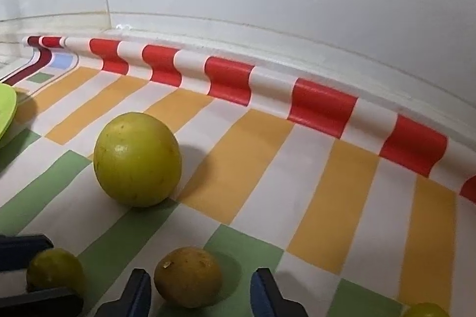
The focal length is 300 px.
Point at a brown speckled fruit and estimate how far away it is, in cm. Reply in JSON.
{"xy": [189, 278], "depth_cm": 11.7}
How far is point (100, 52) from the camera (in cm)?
27.4
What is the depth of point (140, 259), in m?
0.148
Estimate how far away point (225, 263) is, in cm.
14.5
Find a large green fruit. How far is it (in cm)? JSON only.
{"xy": [137, 161], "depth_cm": 14.4}
